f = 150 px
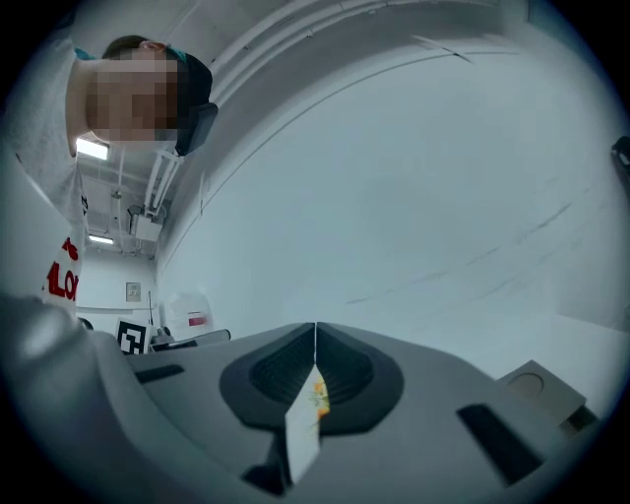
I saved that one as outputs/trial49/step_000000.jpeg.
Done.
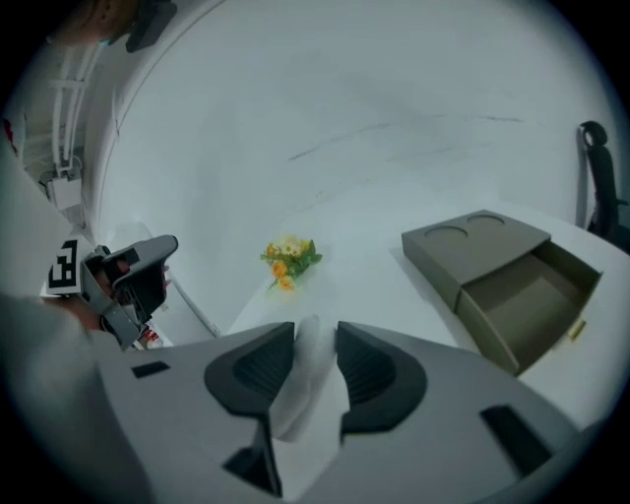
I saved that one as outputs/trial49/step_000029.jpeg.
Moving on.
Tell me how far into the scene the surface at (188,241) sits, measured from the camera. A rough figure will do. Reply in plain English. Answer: The surface at (188,241) sits 24 inches from the camera.
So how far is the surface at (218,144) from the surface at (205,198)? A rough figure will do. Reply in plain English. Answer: The segment joining the surface at (218,144) and the surface at (205,198) has a length of 9 inches.
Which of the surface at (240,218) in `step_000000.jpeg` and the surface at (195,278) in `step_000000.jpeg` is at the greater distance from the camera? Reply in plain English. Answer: From the camera's viewpoint, the farther of the surface at (240,218) in `step_000000.jpeg` and the surface at (195,278) in `step_000000.jpeg` is the surface at (195,278) in `step_000000.jpeg`.
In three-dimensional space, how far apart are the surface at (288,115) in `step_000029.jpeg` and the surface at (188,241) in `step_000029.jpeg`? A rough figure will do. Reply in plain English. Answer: Straight-line distance, the surface at (288,115) in `step_000029.jpeg` to the surface at (188,241) in `step_000029.jpeg`: 28 inches.
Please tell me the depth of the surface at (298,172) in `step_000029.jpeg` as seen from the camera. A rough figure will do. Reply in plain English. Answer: From where the picture was taken, the surface at (298,172) in `step_000029.jpeg` is about 16 inches away.
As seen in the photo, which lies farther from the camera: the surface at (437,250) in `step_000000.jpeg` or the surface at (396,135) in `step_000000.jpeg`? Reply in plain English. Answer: Of the surface at (437,250) in `step_000000.jpeg` and the surface at (396,135) in `step_000000.jpeg`, the one with the larger depth is the surface at (396,135) in `step_000000.jpeg`.
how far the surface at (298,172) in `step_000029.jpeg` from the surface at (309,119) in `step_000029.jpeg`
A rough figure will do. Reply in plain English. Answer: The surface at (298,172) in `step_000029.jpeg` and the surface at (309,119) in `step_000029.jpeg` are 6 inches apart.
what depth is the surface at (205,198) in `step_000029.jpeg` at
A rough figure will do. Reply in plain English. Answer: The camera sees the surface at (205,198) in `step_000029.jpeg` at a depth of 20 inches.
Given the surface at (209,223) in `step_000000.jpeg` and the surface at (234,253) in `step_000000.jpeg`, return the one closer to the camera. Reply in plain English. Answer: Depth-wise, of the surface at (209,223) in `step_000000.jpeg` and the surface at (234,253) in `step_000000.jpeg`, the nearer is the surface at (234,253) in `step_000000.jpeg`.
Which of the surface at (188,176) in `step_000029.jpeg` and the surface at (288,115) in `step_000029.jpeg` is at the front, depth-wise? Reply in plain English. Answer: Weighing the surface at (188,176) in `step_000029.jpeg` against the surface at (288,115) in `step_000029.jpeg` for camera distance, the nearer is the surface at (288,115) in `step_000029.jpeg`.
